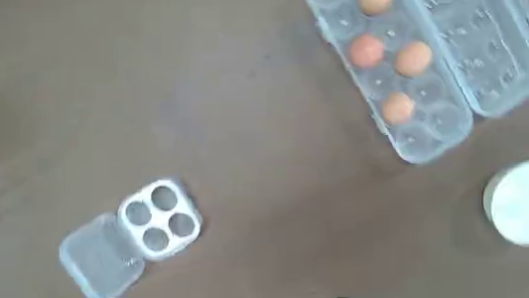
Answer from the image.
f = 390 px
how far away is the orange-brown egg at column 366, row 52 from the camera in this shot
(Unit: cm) 49.1 cm
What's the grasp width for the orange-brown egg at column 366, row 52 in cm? 4.7 cm
